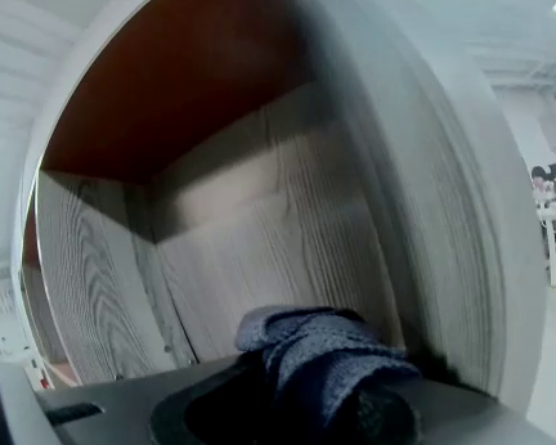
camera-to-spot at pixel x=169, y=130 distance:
6.9 inches.
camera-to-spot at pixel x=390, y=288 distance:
5.5 inches.
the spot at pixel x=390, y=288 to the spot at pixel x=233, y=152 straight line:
7.8 inches.
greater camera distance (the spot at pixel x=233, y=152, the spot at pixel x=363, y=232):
The spot at pixel x=233, y=152.
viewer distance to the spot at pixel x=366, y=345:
2.7 inches.
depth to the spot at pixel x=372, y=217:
5.9 inches.
